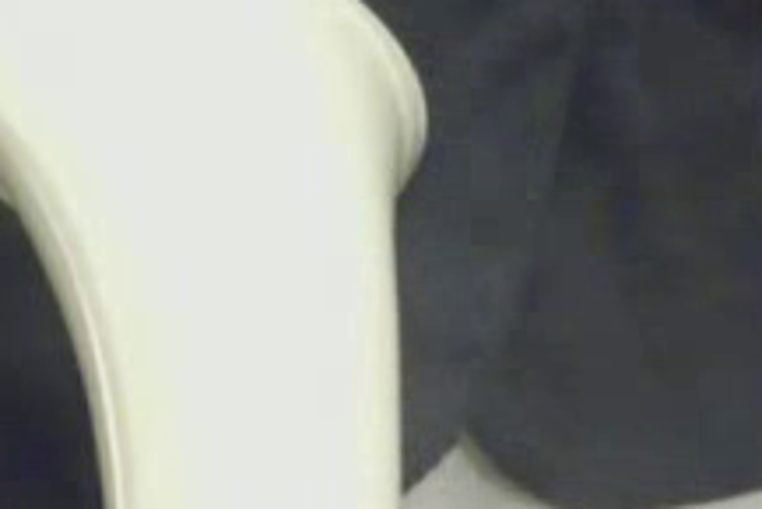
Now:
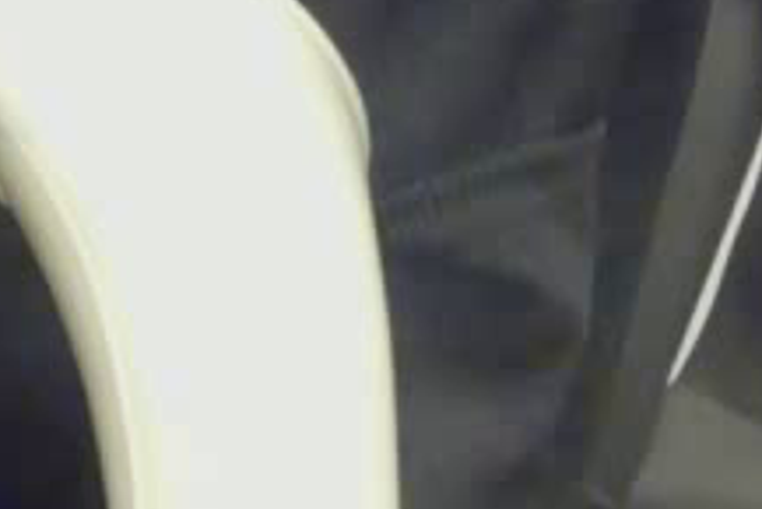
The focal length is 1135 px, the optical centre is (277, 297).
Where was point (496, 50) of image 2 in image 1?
out of view
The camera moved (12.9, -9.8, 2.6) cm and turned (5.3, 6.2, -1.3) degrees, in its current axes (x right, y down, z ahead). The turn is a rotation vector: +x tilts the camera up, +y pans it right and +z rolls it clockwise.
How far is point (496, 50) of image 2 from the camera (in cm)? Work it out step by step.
Match in image 1: out of view, so can't triangulate
Depth: about 24.3 cm
